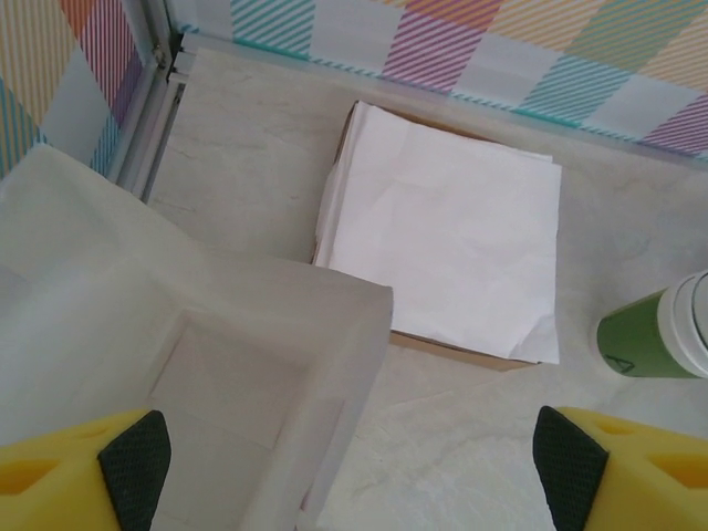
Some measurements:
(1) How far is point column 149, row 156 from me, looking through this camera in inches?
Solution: 17.1 inches
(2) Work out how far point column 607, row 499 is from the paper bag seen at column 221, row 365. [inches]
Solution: 13.2 inches
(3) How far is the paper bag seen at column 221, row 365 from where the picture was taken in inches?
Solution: 14.4 inches
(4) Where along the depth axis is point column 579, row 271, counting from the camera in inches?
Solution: 18.3 inches
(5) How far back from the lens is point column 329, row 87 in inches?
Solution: 18.9 inches
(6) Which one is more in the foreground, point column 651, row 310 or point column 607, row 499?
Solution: point column 607, row 499
